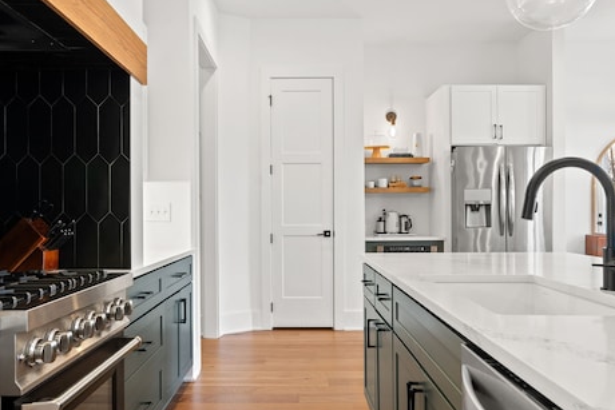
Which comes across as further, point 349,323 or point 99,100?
point 349,323

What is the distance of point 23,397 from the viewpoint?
4.18ft

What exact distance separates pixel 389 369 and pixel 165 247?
1.78 m

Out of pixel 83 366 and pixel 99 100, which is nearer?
pixel 83 366

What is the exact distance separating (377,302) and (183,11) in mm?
2260

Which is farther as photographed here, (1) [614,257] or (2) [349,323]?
(2) [349,323]

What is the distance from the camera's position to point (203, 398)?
125 inches

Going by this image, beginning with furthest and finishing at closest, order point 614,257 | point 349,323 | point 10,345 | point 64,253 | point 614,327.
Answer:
point 349,323 > point 64,253 > point 614,257 > point 10,345 > point 614,327

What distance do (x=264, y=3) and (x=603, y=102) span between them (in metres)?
3.77

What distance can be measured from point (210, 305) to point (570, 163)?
357cm

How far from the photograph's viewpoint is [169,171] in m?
3.37

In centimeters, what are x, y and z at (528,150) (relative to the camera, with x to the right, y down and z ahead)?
(204, -51, 500)

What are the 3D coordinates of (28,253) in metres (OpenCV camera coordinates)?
(-1.20, 0.21, 2.30)

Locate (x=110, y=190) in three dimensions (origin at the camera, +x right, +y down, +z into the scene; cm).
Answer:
(-92, -7, 250)

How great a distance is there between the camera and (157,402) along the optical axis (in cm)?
251

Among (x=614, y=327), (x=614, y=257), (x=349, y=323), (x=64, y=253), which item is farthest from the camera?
(x=349, y=323)

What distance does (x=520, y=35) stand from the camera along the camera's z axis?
18.0ft

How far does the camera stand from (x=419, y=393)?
61.0 inches

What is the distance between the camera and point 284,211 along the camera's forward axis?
4.98 metres

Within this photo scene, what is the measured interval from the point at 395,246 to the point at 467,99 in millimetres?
1560

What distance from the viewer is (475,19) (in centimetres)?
501

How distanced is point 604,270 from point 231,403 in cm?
224

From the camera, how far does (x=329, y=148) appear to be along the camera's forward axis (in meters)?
4.97
